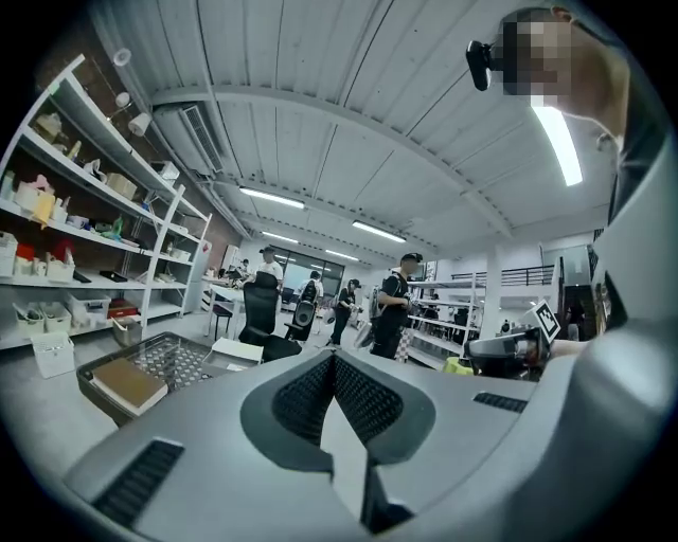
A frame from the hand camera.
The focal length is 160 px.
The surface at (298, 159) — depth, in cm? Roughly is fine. Approx. 208 centimetres.
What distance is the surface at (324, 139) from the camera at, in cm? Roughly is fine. Approx. 165 centimetres.
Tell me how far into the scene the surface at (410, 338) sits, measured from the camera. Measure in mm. Approx. 2435 millimetres.
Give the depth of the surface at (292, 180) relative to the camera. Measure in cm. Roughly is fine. Approx. 263 centimetres.
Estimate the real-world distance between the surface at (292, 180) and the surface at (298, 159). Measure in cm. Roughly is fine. Approx. 59 centimetres.
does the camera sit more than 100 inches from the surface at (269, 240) Yes.
